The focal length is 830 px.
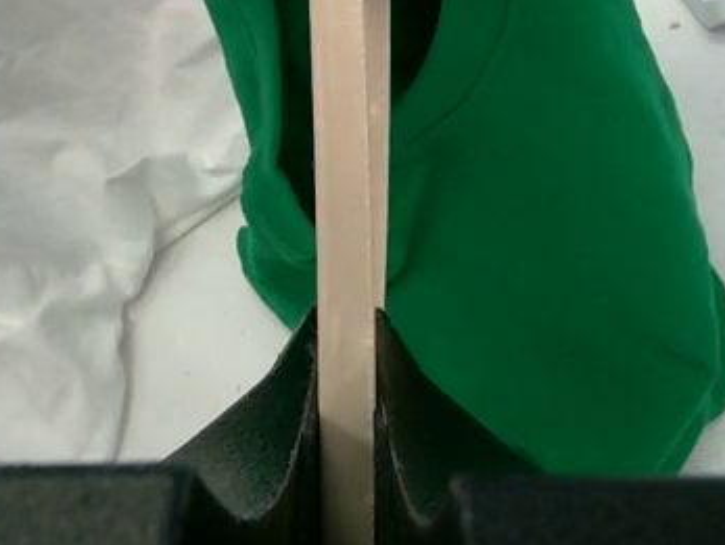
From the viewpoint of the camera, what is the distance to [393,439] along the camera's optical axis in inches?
3.53

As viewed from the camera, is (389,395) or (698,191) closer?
(389,395)

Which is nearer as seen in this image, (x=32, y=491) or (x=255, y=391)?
(x=32, y=491)

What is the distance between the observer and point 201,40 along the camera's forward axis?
1.760 feet

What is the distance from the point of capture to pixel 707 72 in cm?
44.9

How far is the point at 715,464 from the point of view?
368 millimetres

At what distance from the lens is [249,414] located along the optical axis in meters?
0.098

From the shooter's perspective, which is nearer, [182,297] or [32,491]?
[32,491]

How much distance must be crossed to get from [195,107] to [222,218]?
0.076m

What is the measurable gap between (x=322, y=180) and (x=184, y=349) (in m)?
0.414

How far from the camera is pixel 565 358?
277mm

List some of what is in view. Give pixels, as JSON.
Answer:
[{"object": "hanger", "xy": [337, 7]}, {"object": "t-shirt", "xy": [550, 111]}]

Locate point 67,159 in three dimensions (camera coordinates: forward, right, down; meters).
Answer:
(0.492, -0.179, -0.068)

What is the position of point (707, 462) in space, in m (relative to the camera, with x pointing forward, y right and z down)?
(0.370, 0.152, 0.084)

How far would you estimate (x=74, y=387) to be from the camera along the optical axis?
472 millimetres

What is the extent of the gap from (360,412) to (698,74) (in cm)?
41.8

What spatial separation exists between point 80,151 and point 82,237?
5.3 cm

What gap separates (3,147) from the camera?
0.475 metres
